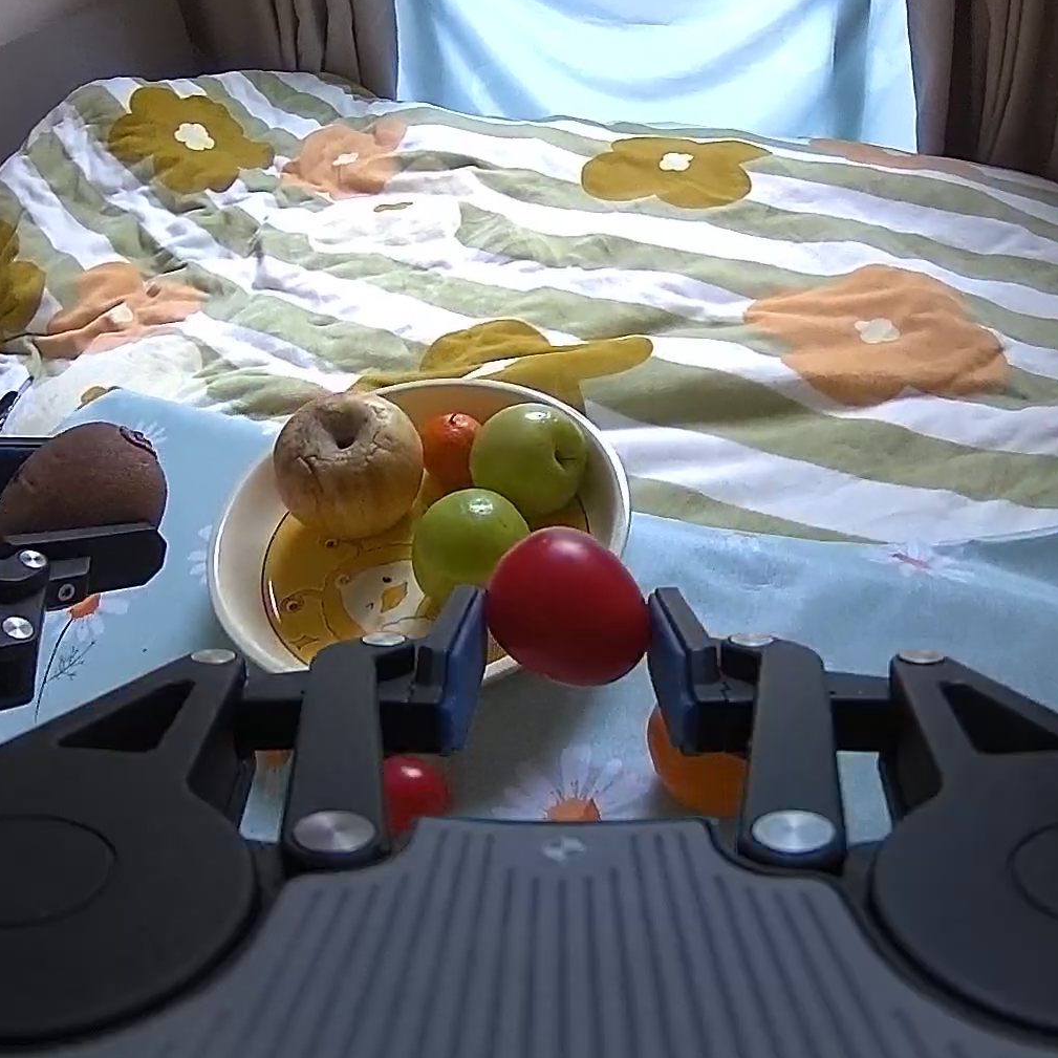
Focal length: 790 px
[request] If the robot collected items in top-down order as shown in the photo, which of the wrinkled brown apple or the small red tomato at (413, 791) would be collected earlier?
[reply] the wrinkled brown apple
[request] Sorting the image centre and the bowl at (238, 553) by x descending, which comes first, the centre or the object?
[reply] the centre
